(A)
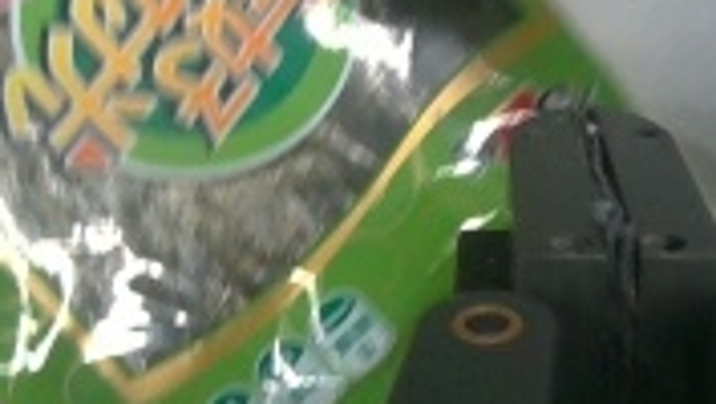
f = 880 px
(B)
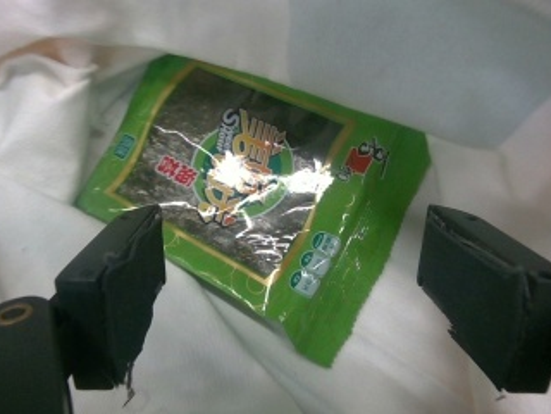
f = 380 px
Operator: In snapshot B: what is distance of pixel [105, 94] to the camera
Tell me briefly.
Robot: The camera is 206 millimeters from pixel [105, 94].
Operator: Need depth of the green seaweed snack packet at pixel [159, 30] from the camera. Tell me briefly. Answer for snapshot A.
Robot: Somewhere near 138 millimeters.
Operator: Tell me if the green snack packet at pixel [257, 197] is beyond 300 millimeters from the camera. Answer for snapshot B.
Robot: no
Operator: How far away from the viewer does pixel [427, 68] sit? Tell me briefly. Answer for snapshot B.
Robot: 134 millimeters or so.
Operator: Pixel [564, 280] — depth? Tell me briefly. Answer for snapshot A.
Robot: Approximately 79 millimeters.
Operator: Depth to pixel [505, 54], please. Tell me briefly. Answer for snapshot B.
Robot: Approximately 115 millimeters.
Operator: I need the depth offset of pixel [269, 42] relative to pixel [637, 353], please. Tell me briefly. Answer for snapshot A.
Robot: Looks like 61 millimeters.
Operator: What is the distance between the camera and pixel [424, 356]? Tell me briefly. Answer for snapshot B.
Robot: Its depth is about 163 millimeters.
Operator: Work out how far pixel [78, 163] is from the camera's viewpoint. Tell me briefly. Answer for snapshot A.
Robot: Pixel [78, 163] sits about 134 millimeters away.
